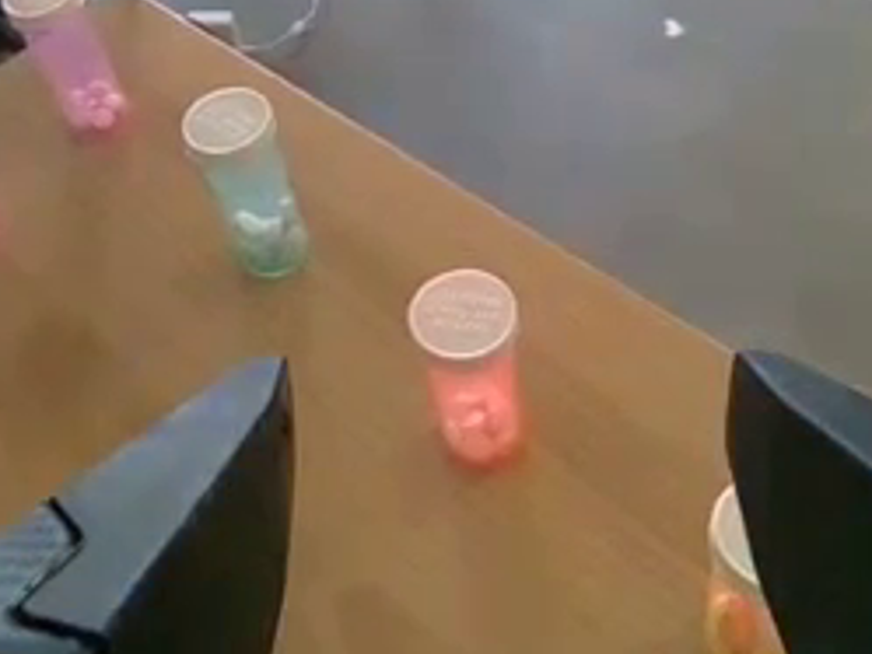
A gripper closing on the red-orange bottle seen at (x=471, y=361) needs an opening of about 22 mm.
Measured in 3D, the distance from the red-orange bottle seen at (x=471, y=361) to the green bottle seen at (x=243, y=176) is 100 mm.
